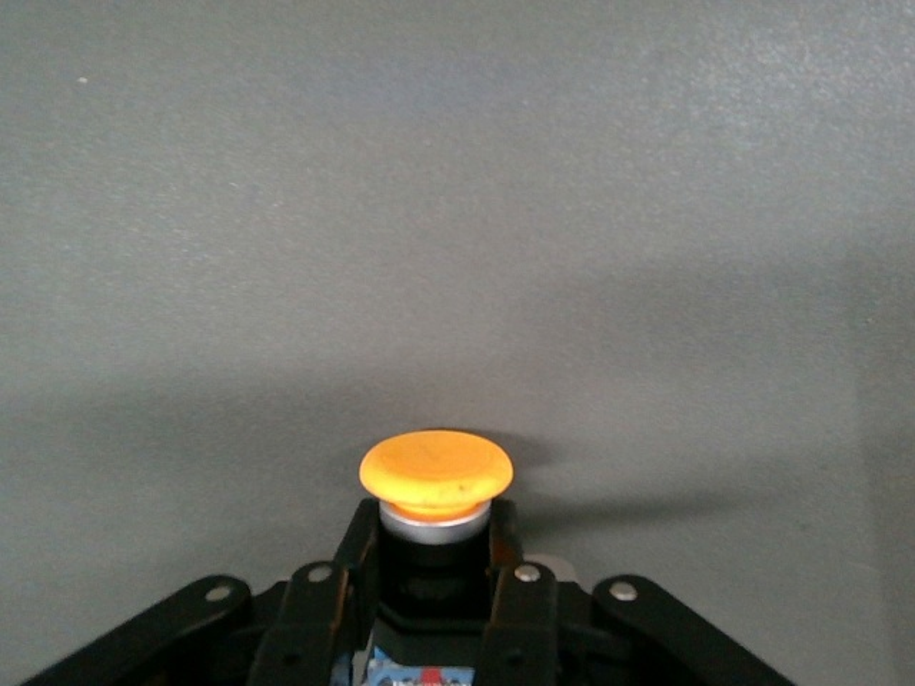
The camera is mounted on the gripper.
The actual length of the orange cap at <436, 475> is close to 1.6 inches.
Relative to the camera, the orange cap at <436, 475> sits at a depth of 5.5 inches.
